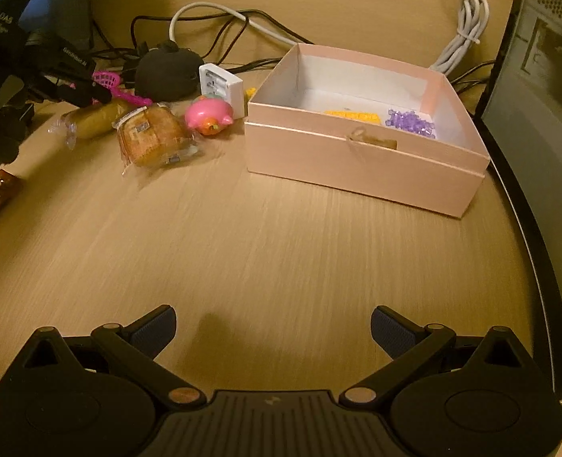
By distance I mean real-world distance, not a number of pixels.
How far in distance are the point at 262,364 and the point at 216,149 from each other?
202 millimetres

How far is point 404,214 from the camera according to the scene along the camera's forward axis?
0.24 metres

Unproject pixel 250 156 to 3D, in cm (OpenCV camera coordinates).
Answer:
(-2.5, -6.1, 24.6)

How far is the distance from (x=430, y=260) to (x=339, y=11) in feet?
1.16

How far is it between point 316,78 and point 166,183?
24.3cm

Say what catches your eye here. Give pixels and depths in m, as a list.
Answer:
- pink box (365, 166): 0.225 m

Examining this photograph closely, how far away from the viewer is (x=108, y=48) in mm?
413

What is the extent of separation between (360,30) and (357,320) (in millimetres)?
388

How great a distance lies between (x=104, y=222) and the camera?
21.3 cm

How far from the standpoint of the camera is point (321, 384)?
0.498ft

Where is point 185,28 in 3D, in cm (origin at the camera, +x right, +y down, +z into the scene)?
(-14.7, -32.6, 38.7)

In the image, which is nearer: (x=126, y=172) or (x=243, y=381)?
(x=243, y=381)

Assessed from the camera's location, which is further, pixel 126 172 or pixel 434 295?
pixel 126 172

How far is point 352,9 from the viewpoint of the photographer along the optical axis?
0.33 meters

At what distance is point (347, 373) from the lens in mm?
156

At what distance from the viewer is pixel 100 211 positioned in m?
0.22

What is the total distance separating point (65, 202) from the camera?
0.740ft

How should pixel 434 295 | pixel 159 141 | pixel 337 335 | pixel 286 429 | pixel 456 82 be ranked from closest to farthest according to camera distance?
pixel 286 429 → pixel 337 335 → pixel 434 295 → pixel 159 141 → pixel 456 82
